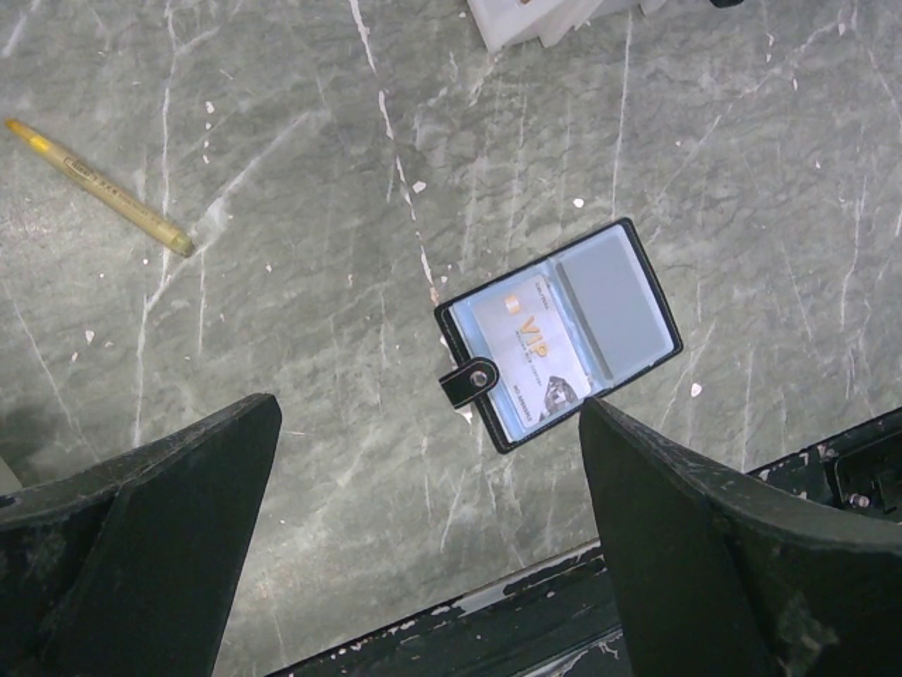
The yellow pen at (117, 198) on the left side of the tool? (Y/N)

Y

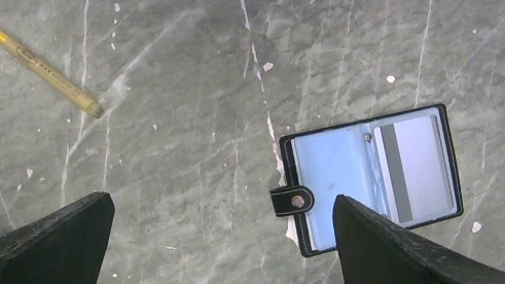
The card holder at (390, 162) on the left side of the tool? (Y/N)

N

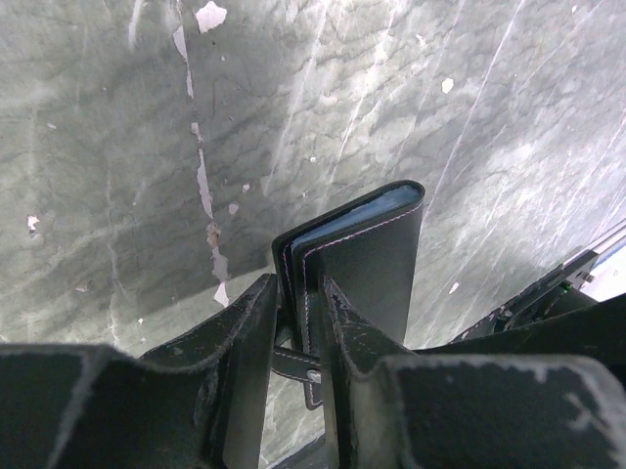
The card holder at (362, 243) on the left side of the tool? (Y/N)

N

